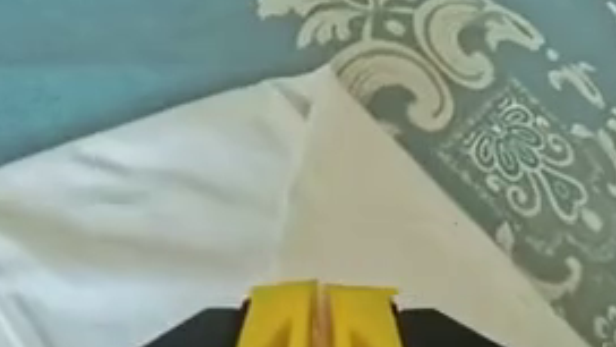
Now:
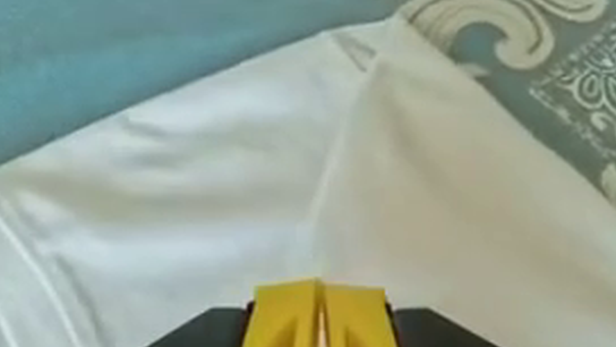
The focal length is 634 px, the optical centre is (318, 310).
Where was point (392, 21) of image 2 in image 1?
[323, 74]
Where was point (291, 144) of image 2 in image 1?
[240, 190]
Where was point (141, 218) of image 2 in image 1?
[101, 258]
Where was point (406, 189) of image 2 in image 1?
[346, 241]
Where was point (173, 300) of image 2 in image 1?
[140, 345]
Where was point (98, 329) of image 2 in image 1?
out of view
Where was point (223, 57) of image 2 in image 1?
[166, 94]
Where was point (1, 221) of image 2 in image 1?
out of view
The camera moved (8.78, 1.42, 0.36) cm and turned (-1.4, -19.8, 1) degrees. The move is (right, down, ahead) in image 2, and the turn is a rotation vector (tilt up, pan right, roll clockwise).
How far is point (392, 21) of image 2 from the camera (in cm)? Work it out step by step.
Same point in image 1: (323, 74)
Lens distortion: too large to triangulate
Depth by eye: about 36.6 cm
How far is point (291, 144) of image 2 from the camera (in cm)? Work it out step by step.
Same point in image 1: (240, 190)
Lens distortion: small
Without the rotation = (240, 190) rotated by (1.4, 19.8, -1) degrees = (460, 171)
Disparity in x = 460 - 291 = 169 px
Pixels from centre = 460 - 318 = 142 px
Depth = (focal length * move right - pixels from centre * move ahead) / disparity = (634 * 8.78 - 142 * 0.36) / 169 = (5566.52 - 51.12) / 169 = 5515.4 / 169 = 32.6 cm
